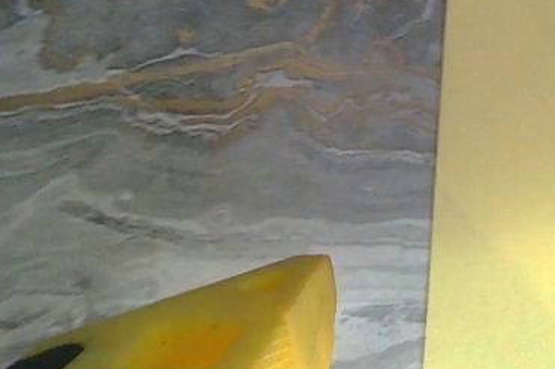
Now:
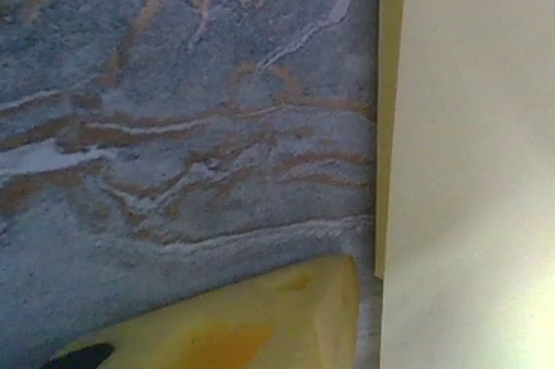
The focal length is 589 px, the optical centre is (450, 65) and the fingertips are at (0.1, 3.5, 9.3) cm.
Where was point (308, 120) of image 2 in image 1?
[407, 81]
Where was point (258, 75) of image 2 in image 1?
[383, 48]
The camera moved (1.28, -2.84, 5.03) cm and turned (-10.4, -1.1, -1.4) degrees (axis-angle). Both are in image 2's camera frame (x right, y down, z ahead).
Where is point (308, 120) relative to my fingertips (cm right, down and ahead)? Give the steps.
In image 1: (407, 81)
Lens distortion: small
Corrected for the turn = (407, 81) rotated by (10.4, 1.1, 1.4) degrees = (419, -28)
Parallax in y = -28 − 120 = -148 px
Pixels from centre = -28 − 65 = -93 px
Depth = (focal length × move down − pixels from centre × move ahead) ÷ parallax = (589 × (-2.84) − (-93) × 5.03) ÷ (-148) = (-1672.76 − (-467.79)) ÷ (-148) = -1204.97 ÷ (-148) = 8.1 cm
Right of the camera = (x − centre x) × depth ÷ focal length = (308 − 450) × 8.1 ÷ 589 = -2.0 cm
Down from the camera = (y − centre y) × depth ÷ focal length = (120 − 65) × 8.1 ÷ 589 = 0.8 cm
Offset = (right, down, depth) − fingertips = (-2.0, 0.8, 8.1) − (0.1, 3.5, 9.3) = (-2.1, -2.7, -1.2) cm
Between the fingers? no
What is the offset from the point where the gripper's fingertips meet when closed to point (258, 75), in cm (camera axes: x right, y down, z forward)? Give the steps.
In image 1: (383, 48)
Lens distortion: small
Corrected for the turn = (383, 48) rotated by (10.4, 1.1, 1.4) degrees = (395, -62)
Parallax in x = 395 − 258 = 137 px
Pixels from centre = 395 − 450 = -55 px
Depth = (focal length × move right − pixels from centre × move ahead) ÷ parallax = (589 × 1.28 − (-55) × 5.03) ÷ 137 = (753.92 − (-276.65)) ÷ 137 = 1030.57 ÷ 137 = 7.5 cm
Right of the camera = (x − centre x) × depth ÷ focal length = (258 − 450) × 7.5 ÷ 589 = -2.4 cm
Down from the camera = (y − centre y) × depth ÷ focal length = (75 − 65) × 7.5 ÷ 589 = 0.1 cm
Offset = (right, down, depth) − fingertips = (-2.4, 0.1, 7.5) − (0.1, 3.5, 9.3) = (-2.5, -3.4, -1.8) cm
Between the fingers? no
